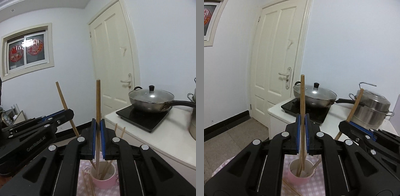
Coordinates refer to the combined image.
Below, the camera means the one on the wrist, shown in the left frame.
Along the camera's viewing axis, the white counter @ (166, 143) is 30 centimeters out.
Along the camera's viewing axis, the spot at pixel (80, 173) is 29 centimeters out.
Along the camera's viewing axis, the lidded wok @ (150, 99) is 45 centimeters out.
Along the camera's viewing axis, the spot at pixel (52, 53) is 127 centimeters out.
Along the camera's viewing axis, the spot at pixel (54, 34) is 119 centimeters out.
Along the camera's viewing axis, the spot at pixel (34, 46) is 116 centimeters out.
